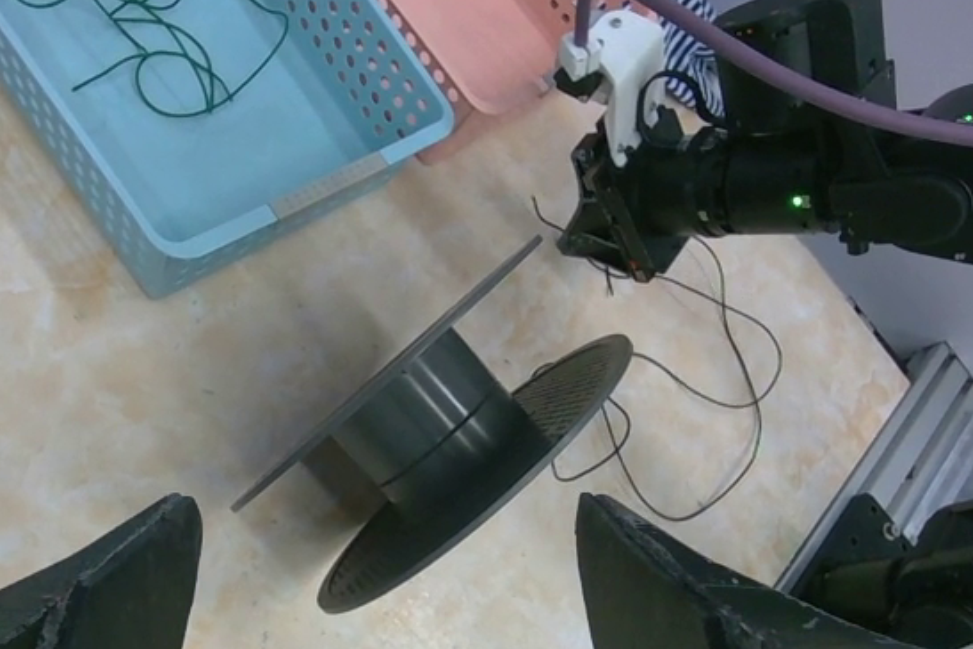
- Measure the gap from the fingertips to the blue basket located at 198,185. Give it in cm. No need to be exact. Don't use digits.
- Thirty-nine centimetres.
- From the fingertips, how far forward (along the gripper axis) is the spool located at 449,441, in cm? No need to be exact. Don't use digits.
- Thirteen centimetres.
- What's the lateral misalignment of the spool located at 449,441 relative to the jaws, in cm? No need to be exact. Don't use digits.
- Right by three centimetres.
